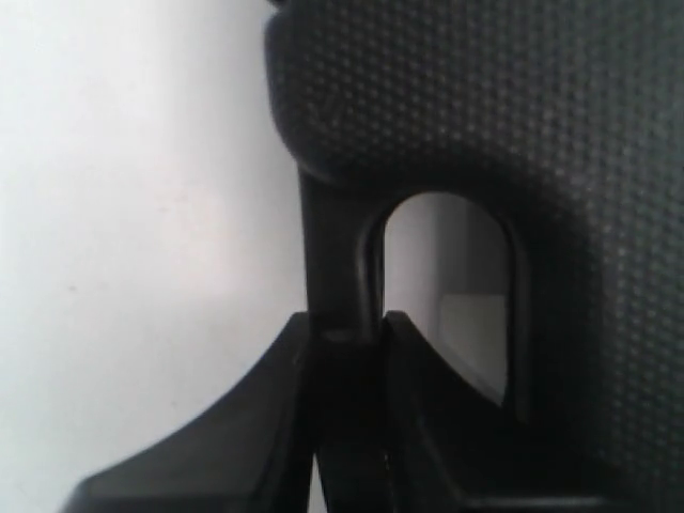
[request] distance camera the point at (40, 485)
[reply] 17.9 cm
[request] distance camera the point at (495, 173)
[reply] 7.8 cm
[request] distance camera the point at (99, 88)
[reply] 14.1 cm
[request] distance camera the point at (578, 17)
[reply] 7.2 cm
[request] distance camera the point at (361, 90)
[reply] 8.0 cm
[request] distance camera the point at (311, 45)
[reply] 8.1 cm
